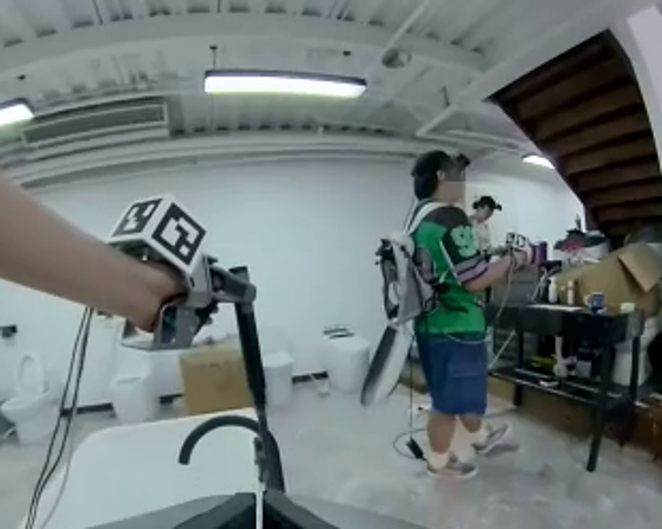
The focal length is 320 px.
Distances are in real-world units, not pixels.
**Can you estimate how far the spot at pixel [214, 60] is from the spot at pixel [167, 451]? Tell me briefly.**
~2.69 meters

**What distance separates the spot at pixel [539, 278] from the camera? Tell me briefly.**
About 2.57 meters.

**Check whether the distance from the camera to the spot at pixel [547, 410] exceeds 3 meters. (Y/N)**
N

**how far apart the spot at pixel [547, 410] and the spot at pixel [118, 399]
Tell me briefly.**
It comes to 3.41 meters.

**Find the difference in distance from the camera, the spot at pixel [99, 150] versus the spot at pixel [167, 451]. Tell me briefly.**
Approximately 1.56 meters.

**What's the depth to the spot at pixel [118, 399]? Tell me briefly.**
Roughly 2.13 meters.

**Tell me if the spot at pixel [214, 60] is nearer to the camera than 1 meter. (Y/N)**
N

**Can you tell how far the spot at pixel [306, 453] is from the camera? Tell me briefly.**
Around 1.87 meters.

